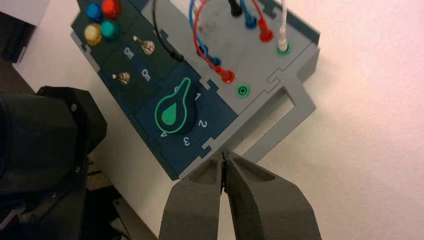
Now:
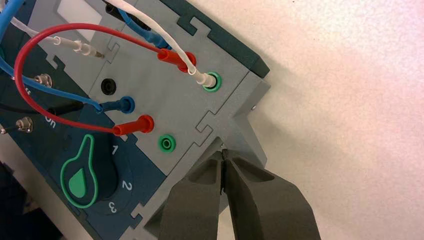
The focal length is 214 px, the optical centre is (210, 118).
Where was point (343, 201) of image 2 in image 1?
[416, 143]
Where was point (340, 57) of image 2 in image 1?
[400, 26]
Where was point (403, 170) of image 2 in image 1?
out of view
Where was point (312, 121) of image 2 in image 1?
[379, 77]
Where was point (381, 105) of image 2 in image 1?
out of view
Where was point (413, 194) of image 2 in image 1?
out of view
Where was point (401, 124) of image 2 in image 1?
out of view
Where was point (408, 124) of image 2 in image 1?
out of view
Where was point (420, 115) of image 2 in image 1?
out of view
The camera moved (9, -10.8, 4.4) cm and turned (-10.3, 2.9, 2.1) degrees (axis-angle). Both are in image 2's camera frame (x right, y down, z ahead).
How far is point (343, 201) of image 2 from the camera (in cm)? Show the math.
Match in image 1: (416, 143)
Lens distortion: small
Without the rotation = (416, 143) rotated by (10.3, -2.9, -2.1) degrees = (396, 97)
Shift in y = 97 − 201 = -104 px
Pixels from centre = 97 − 118 = -21 px
Depth = (focal length × move down − pixels from centre × move ahead) / shift = (214 × (-10.8) − (-21) × 4.4) / (-104) = (-2311.2 − (-92.4)) / (-104) = -2218.8 / (-104) = 21.3 cm
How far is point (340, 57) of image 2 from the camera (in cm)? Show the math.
Match in image 1: (400, 26)
Lens distortion: small
Without the rotation = (400, 26) rotated by (10.3, -2.9, -2.1) degrees = (395, -26)
Shift in y = -26 − 57 = -83 px
Pixels from centre = -26 − 118 = -144 px
Depth = (focal length × move down − pixels from centre × move ahead) / shift = (214 × (-10.8) − (-144) × 4.4) / (-83) = (-2311.2 − (-633.6)) / (-83) = -1677.6 / (-83) = 20.2 cm
